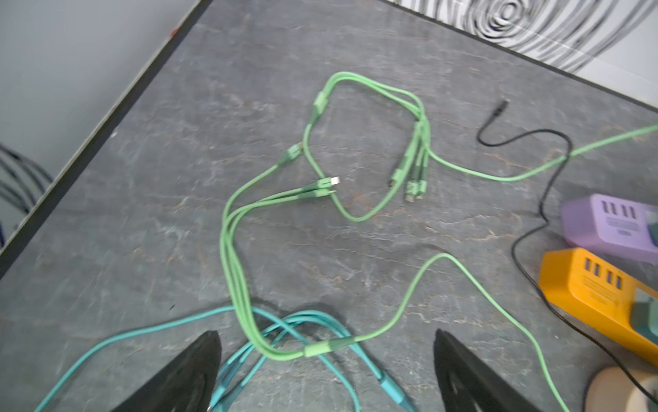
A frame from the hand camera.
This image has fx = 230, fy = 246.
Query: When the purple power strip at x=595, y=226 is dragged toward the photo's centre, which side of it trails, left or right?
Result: right
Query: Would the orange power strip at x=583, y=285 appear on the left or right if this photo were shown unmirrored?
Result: right
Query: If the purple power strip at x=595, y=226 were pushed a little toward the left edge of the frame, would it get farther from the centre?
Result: no
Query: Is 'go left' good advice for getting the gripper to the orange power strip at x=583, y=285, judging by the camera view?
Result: no
